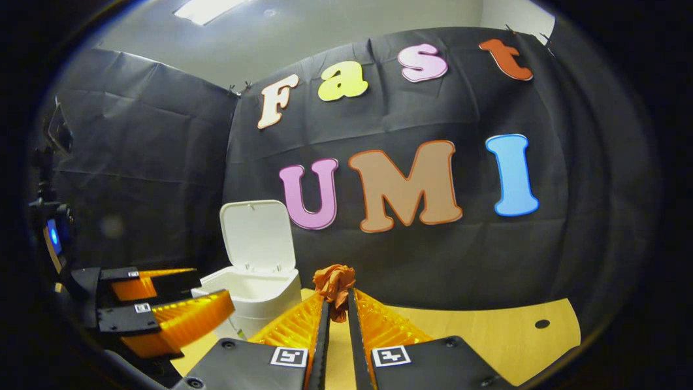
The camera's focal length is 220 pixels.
Estimate how far from the lens point (340, 61) is. [m]
Answer:
0.833 m
If I'm looking through this camera, how far away is point (286, 304)? [m]
Answer:
0.314 m
What's the range from the camera to point (189, 157)? [m]
Answer:
0.903 m
Depth estimate for point (368, 187), please. [m]
Answer:
0.749 m
Give me the range from the camera to point (206, 256). [m]
Answer:
0.945 m
How far into the scene is point (418, 257), counting from the camera? [m]
Answer:
0.651 m
Quick one: depth of point (206, 194)? [m]
Answer:
1.006 m
